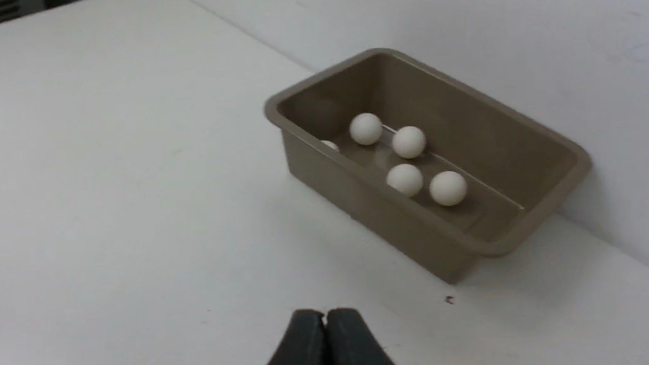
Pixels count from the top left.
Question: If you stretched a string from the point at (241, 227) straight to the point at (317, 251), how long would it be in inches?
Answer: Approx. 3.4 inches

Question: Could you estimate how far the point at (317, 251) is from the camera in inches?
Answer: Approx. 23.1 inches

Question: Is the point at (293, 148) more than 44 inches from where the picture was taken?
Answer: No

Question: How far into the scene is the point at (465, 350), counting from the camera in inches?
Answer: Approx. 20.6 inches

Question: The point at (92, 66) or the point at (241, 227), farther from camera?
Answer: The point at (92, 66)

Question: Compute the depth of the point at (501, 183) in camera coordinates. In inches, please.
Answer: Approx. 27.0 inches

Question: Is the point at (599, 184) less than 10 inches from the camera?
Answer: No

